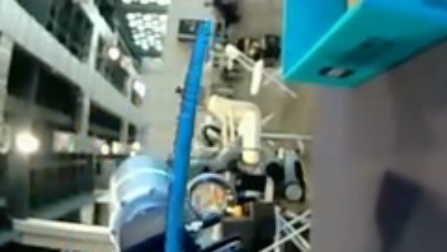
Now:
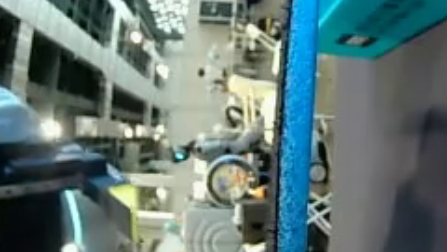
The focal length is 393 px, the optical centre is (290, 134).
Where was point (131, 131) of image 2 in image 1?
[107, 148]
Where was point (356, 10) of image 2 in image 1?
[337, 49]
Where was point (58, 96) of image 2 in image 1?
[36, 110]
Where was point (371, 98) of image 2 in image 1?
[347, 122]
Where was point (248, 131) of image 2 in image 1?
[226, 150]
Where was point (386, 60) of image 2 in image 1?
[361, 90]
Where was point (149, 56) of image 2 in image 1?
[127, 73]
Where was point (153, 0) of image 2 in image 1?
[132, 17]
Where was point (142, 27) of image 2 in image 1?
[120, 43]
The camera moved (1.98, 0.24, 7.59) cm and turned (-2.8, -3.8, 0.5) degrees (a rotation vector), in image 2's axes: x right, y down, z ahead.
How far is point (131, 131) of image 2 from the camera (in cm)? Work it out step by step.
In image 1: (107, 148)
Lens distortion: too large to triangulate
Depth by eye ≈ 736.5 cm
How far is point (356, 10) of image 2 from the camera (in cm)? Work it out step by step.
In image 1: (337, 49)
Lens distortion: too large to triangulate
Depth by eye ≈ 46.1 cm
